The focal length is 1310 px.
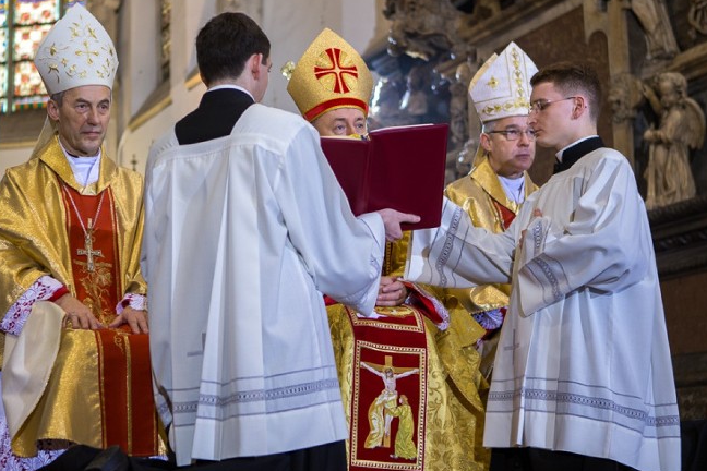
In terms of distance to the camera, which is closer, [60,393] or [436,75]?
[60,393]

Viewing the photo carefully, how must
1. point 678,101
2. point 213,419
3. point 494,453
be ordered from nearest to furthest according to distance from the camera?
point 213,419 < point 494,453 < point 678,101

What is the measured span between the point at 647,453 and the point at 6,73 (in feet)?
57.0

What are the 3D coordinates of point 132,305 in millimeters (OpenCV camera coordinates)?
(-772, 246, 4559)

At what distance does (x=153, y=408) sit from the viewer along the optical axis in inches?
174

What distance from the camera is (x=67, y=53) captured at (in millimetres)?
4860

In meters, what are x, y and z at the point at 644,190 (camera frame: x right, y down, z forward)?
(1.68, -0.26, 7.62)

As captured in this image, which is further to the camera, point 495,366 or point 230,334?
point 495,366

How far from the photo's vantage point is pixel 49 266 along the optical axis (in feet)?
15.0

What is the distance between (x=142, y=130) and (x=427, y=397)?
1359 cm

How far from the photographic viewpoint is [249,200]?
12.4ft

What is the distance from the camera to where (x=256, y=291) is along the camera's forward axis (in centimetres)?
372

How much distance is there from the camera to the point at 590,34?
8.01 metres

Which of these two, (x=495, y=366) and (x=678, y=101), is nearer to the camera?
(x=495, y=366)

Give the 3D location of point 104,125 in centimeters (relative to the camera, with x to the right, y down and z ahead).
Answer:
(-92, -41, 484)

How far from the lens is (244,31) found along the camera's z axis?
13.1 feet

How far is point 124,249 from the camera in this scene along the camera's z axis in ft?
15.8

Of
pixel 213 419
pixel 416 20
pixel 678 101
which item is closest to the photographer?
pixel 213 419

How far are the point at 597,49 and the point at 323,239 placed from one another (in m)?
4.60

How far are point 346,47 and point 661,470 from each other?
203 centimetres

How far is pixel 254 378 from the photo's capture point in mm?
3659

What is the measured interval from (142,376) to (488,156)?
1.92 metres

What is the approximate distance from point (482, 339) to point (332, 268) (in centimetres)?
163
